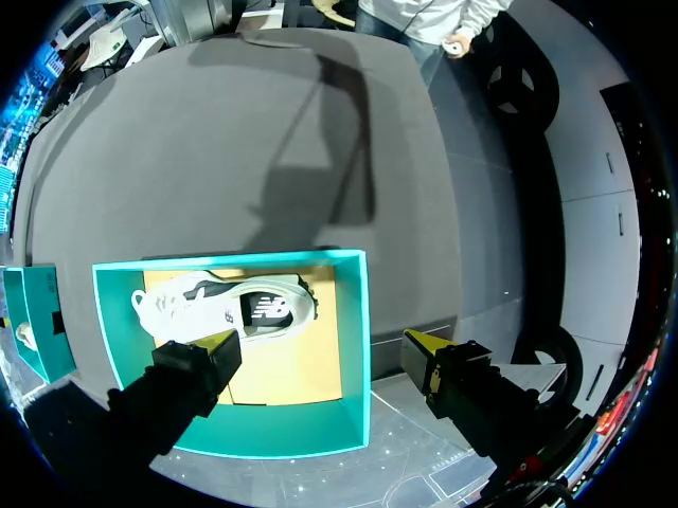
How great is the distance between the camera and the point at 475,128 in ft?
4.668

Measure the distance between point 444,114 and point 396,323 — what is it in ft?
5.694

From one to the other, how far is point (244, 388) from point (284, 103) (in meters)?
0.553

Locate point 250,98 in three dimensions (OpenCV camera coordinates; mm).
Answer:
(-163, -311, 353)

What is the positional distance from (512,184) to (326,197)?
2.070 meters

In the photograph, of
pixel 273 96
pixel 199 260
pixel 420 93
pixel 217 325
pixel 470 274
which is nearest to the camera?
pixel 199 260

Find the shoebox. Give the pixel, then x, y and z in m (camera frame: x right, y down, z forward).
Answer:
(355,318), at (0.030, 0.082, 0.276)

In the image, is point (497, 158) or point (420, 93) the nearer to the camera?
point (420, 93)

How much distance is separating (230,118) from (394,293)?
0.464 m

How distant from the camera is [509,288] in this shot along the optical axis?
1452 mm

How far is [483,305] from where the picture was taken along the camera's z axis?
1.386m

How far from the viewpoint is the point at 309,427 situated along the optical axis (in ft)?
0.945

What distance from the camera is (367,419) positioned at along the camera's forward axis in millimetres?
245

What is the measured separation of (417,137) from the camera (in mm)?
422

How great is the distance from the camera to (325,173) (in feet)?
1.248

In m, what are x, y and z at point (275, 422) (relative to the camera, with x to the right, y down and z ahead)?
(-0.095, 0.290, 0.294)

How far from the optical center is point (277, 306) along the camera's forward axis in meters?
0.308

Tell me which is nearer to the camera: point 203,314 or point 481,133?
point 203,314
